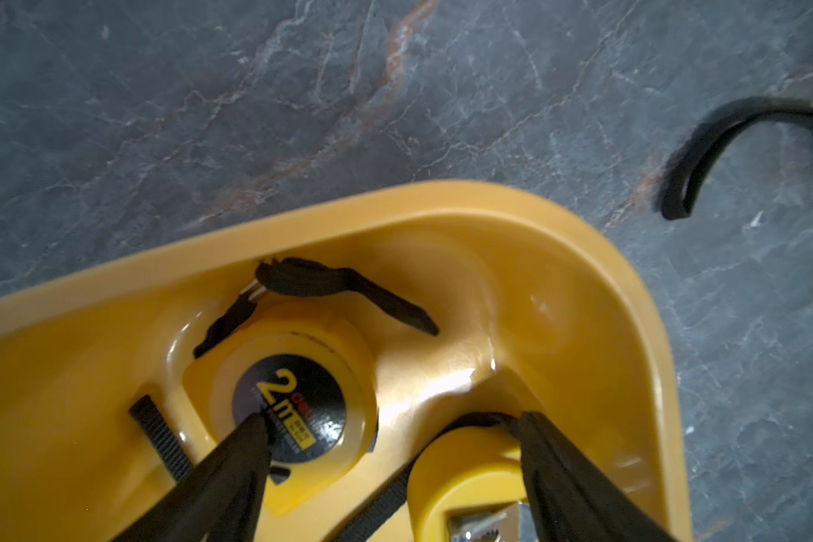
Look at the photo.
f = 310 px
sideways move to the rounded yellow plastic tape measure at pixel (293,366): 2.8 cm left
